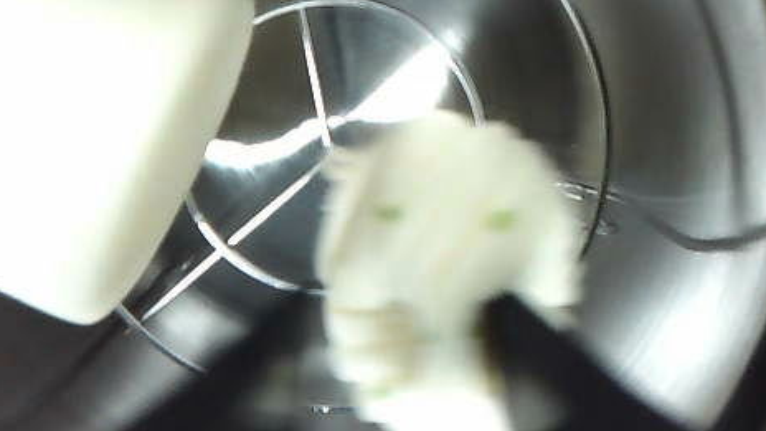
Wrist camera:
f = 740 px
**Does nudging the ridged bun at (444, 279) on its left side, as the camera sees it, move it closer or farther, relative to the smooth bun at (65, 113)? Answer in JSON.**
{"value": "farther"}

**Is the list [the ridged bun at (444, 279), the smooth bun at (65, 113)] already sorted by image x from largest to smallest, with x growing rightward? Answer in JSON.**
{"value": "yes"}

**For a loop over y counting down from height-1 in top-left-origin pixel coordinates, which is reached first, the ridged bun at (444, 279) or the smooth bun at (65, 113)? Answer in JSON.**
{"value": "the ridged bun"}

**If this picture were rotated 90 degrees clockwise, which of the ridged bun at (444, 279) or the smooth bun at (65, 113) would be further left? Answer in JSON.**
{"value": "the ridged bun"}

